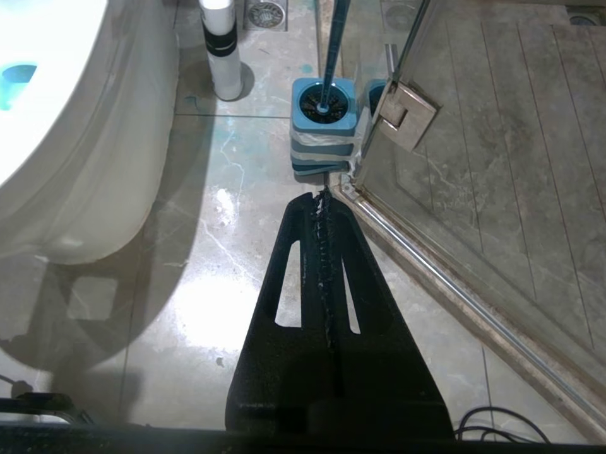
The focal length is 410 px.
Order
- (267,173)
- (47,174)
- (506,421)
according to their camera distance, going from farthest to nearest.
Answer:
(267,173) > (506,421) > (47,174)

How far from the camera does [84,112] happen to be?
0.381 m

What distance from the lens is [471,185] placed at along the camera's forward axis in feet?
1.720

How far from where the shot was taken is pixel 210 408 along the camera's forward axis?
0.624 m

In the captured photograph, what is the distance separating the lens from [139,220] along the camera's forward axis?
0.705 metres

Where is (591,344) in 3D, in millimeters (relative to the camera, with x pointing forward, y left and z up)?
(574, -392, -161)

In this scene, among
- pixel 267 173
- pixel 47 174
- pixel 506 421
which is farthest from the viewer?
pixel 267 173

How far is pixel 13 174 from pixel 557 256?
59.0 centimetres

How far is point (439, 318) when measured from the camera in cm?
71.4

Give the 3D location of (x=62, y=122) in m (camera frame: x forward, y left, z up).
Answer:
(0.356, 0.221, 0.096)

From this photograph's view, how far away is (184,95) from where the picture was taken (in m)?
0.830

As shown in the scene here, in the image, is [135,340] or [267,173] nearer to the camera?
[135,340]

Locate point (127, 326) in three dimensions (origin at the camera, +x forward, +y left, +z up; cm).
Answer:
(66.1, 29.5, -16.7)

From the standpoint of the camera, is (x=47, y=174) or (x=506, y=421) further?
(x=506, y=421)

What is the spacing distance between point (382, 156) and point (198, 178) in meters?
0.356

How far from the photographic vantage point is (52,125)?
1.135ft

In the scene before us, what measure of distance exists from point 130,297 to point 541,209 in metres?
0.618

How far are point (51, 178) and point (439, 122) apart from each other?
1.399ft

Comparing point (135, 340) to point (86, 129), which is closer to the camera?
point (86, 129)

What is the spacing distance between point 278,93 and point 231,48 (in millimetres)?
162

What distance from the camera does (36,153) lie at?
1.132 feet

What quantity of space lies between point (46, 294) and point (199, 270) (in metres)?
0.266

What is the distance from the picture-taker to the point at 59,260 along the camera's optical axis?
65.5cm
